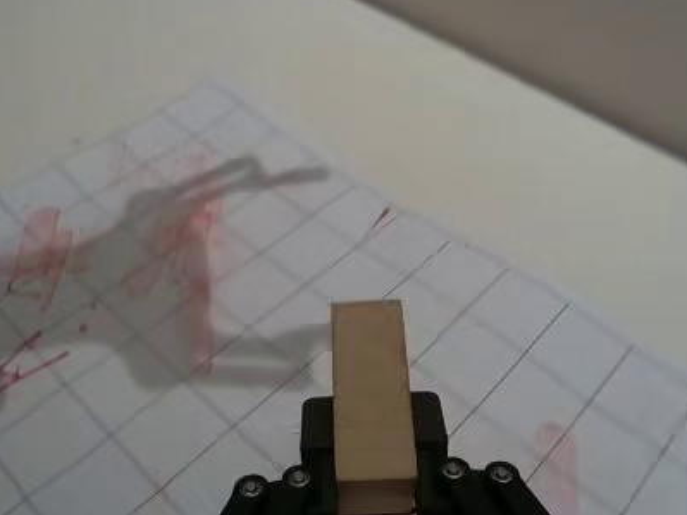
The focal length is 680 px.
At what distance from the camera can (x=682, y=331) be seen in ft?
0.805

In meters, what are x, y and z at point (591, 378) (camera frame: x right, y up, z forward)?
(0.087, -0.042, 0.237)

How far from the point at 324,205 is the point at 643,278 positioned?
131 millimetres

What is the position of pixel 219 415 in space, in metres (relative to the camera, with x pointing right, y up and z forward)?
(-0.042, -0.053, 0.230)

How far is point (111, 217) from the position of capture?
11.30 inches

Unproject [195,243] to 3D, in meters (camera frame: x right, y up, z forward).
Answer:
(-0.061, 0.006, 0.279)

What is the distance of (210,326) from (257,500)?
0.384ft

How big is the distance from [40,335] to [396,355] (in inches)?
5.92

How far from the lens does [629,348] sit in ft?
0.796

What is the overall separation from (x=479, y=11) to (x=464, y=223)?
13.6cm

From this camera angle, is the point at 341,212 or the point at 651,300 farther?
the point at 341,212

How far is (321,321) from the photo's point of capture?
0.254 metres

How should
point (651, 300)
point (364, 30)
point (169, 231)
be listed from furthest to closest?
point (364, 30)
point (169, 231)
point (651, 300)

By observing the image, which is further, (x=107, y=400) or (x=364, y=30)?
(x=364, y=30)

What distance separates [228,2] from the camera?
1.274 feet

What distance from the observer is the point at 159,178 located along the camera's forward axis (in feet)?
0.990

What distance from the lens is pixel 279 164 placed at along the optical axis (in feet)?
1.005

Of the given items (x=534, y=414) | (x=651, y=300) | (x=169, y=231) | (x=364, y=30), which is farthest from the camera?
(x=364, y=30)

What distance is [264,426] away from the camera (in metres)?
0.228

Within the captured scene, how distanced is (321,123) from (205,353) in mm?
131

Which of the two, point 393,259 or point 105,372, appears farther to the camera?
point 393,259

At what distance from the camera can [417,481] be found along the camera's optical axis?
15.1cm

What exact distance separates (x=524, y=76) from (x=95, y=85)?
22.0cm
